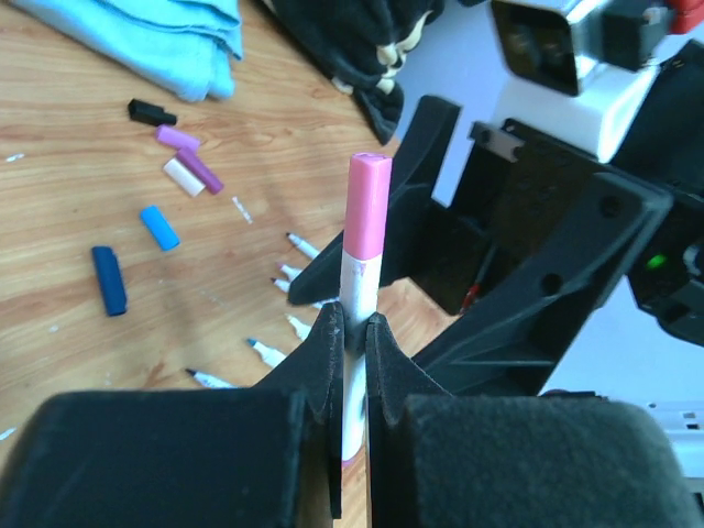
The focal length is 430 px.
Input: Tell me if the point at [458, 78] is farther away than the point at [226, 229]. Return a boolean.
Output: True
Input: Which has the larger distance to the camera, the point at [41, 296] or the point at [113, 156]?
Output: The point at [113, 156]
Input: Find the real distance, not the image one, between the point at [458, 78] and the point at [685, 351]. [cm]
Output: 52.4 cm
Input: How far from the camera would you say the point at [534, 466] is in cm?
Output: 3.1 cm
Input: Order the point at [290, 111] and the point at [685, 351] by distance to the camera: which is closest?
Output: The point at [290, 111]
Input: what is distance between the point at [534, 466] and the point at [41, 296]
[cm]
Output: 26.9 cm
